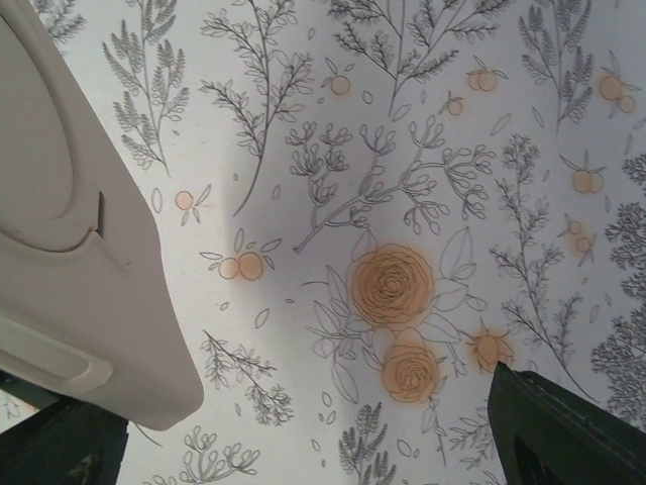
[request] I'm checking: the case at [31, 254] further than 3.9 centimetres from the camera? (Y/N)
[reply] Y
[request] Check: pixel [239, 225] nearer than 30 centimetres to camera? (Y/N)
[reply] Y
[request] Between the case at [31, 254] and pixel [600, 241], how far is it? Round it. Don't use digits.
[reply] twenty-three centimetres
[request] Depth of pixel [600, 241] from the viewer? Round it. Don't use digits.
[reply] twenty-one centimetres
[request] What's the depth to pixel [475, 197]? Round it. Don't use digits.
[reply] twenty-one centimetres
